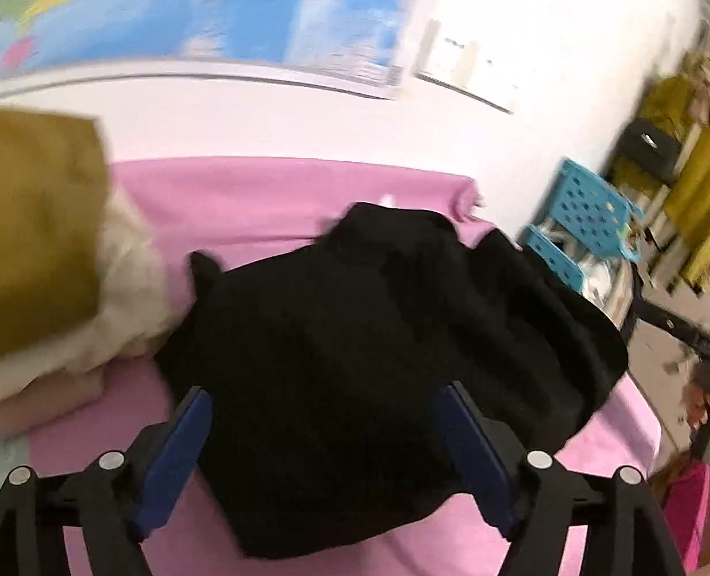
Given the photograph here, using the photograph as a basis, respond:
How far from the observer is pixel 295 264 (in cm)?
28.4

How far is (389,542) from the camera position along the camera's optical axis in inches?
6.83

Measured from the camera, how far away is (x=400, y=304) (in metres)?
0.276

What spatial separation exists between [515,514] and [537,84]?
27.91 inches

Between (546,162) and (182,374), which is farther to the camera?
(546,162)

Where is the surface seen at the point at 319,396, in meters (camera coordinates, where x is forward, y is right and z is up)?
(0.188, -0.019, -0.060)

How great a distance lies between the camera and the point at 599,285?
2.649ft

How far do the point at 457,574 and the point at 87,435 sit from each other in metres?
0.251

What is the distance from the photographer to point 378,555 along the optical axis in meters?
0.165

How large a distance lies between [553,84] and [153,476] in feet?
2.624

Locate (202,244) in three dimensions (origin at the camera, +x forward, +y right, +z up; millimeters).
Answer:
(330, -153, 45)

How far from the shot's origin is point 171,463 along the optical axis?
72mm

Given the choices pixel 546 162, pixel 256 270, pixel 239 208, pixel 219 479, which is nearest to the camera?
pixel 219 479

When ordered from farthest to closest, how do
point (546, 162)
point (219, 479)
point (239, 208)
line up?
point (546, 162) > point (239, 208) > point (219, 479)

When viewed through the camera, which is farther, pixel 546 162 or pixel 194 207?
pixel 546 162

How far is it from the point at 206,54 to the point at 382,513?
0.438 metres

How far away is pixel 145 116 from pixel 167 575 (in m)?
0.391

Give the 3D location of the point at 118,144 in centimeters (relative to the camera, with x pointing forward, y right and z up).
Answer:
(28.9, -24.6, 15.6)

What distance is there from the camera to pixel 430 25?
0.352m

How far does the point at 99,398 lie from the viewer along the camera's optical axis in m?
0.174

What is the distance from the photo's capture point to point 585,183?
0.730 m

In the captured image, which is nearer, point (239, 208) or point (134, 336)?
point (134, 336)

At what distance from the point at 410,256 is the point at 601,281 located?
0.815m
